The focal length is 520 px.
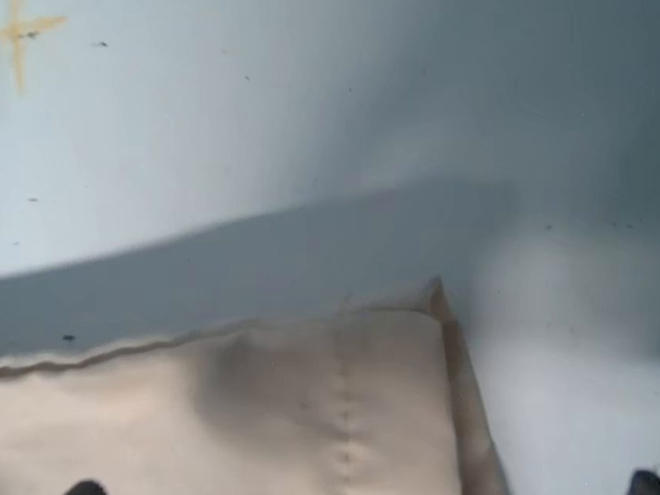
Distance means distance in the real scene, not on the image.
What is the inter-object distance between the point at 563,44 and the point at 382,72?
0.144 feet

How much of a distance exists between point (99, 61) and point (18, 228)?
52 millimetres

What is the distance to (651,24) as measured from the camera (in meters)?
0.115

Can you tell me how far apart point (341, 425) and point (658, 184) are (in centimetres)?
9.3

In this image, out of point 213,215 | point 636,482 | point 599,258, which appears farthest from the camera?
point 213,215

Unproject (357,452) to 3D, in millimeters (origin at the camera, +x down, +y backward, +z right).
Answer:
(48, -137, 7)

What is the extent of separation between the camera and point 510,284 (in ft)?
0.411

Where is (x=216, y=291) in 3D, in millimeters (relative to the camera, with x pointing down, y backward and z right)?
(11, -145, -30)

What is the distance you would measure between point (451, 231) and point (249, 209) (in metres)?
0.053

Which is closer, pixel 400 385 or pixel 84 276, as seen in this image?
pixel 400 385

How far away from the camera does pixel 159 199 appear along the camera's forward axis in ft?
0.487

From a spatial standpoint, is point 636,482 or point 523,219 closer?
point 636,482

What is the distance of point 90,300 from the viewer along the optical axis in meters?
0.155

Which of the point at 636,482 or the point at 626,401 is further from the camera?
the point at 626,401

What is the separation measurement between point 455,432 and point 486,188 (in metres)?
0.056

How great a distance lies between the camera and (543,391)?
4.92 inches

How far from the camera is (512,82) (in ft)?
0.404

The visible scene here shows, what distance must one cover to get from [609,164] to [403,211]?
1.93 inches

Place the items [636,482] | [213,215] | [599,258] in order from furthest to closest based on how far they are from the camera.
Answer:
[213,215] > [599,258] > [636,482]

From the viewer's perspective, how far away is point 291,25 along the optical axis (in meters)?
0.137

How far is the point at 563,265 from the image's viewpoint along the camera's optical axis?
4.80 inches

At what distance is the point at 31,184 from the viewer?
0.159 meters

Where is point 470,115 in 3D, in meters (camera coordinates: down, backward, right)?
(-0.030, -0.126, 0.035)
